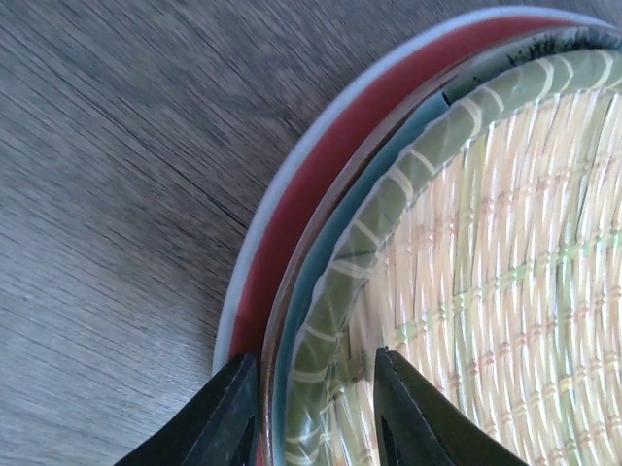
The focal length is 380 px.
> From the viewpoint of this shot, is the surface at (292,327) under 4.6 centimetres away? Reply YES or NO.
NO
> What is the direct line distance between the surface at (163,198) and the surface at (32,363)?
5.7 centimetres
> How much distance separates the camera from the surface at (168,121)?
10.1 centimetres
> Let me know the depth of the surface at (51,275).
9.9 centimetres
> How far does the camera sit from the surface at (442,101)?
8.1 centimetres
> If I'm looking through this camera, how far away is the surface at (163,198)?
10.5 centimetres
> From where this photo was taken, how far away is the surface at (32,363)?
10.2 centimetres
> Please report the distance between the lens and the surface at (101,400).
11.1 centimetres
